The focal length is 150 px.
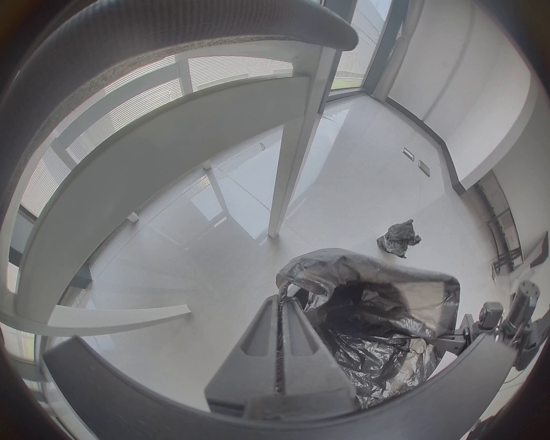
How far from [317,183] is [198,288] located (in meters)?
0.540

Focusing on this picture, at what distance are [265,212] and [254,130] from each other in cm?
37.1

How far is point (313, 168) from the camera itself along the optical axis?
0.591 metres

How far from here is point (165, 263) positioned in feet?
1.194

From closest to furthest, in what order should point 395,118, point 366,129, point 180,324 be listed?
1. point 180,324
2. point 366,129
3. point 395,118

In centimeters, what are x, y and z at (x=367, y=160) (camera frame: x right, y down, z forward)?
(49.2, -32.2, 67.6)

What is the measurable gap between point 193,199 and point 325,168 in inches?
21.21

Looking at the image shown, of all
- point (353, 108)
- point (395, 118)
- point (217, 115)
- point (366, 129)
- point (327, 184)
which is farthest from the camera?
point (395, 118)

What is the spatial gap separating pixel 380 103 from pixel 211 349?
2634 mm

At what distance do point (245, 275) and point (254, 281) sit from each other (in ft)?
0.102

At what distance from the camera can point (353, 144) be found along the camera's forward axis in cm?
72.6

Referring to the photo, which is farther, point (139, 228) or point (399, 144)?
point (399, 144)

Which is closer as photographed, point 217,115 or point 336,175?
point 217,115

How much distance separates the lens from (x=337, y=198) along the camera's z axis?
537 millimetres

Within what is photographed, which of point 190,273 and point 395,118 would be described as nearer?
point 190,273

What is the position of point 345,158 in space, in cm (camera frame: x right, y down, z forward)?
(34.9, -31.1, 65.5)

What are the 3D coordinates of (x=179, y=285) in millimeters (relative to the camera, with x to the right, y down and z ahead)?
(-265, 178, 346)

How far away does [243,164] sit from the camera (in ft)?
1.831

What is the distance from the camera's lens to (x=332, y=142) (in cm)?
70.1

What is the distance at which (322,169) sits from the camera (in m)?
0.597

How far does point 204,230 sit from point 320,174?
48.3cm

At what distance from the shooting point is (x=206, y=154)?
0.092 metres

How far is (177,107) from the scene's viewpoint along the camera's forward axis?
56mm
